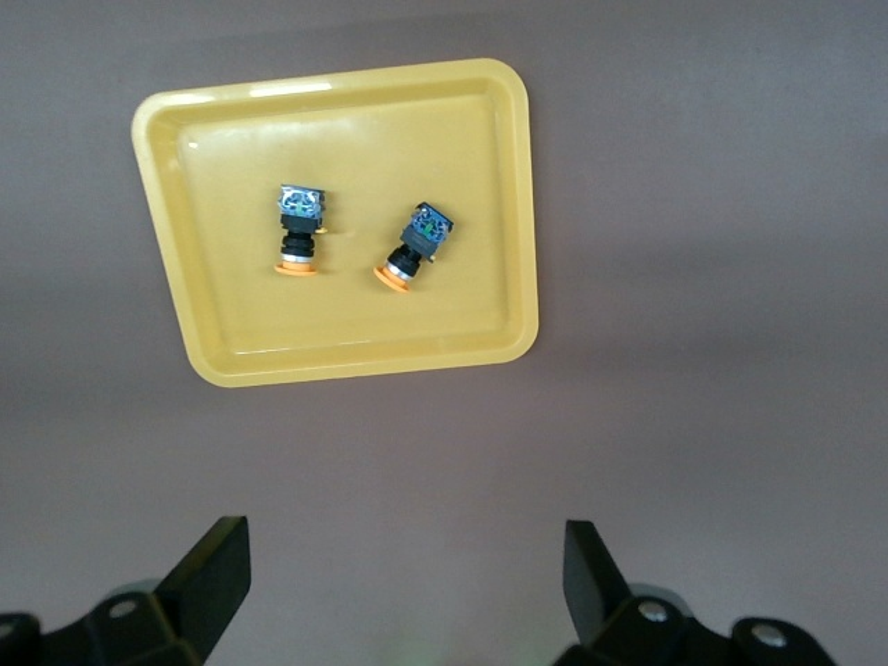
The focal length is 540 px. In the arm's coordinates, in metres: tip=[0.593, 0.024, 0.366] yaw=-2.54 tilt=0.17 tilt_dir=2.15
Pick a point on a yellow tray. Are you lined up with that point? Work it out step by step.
Yellow tray: pixel (398, 138)
Where the gripper would land: (433, 289)
Error right in the picture ≈ -0.027 m
Error up in the picture ≈ 0.139 m
Picture right, in the arm's axes = (cos(yaw), sin(yaw)) = (cos(-2.54), sin(-2.54)) = (-0.824, -0.566)
Picture up, in the arm's axes = (-sin(yaw), cos(yaw)) = (0.566, -0.824)
Move = error right · picture right + error up · picture up = -0.027 · (-0.824, -0.566) + 0.139 · (0.566, -0.824) = (0.101, -0.099) m
Goal = tip + move = (0.593, 0.024) + (0.101, -0.099) = (0.694, -0.075) m
Distance to move = √(0.101² + (-0.099)²) = 0.141 m
Lined up (within 0.02 m)? 0.141 ≥ 0.02, so no
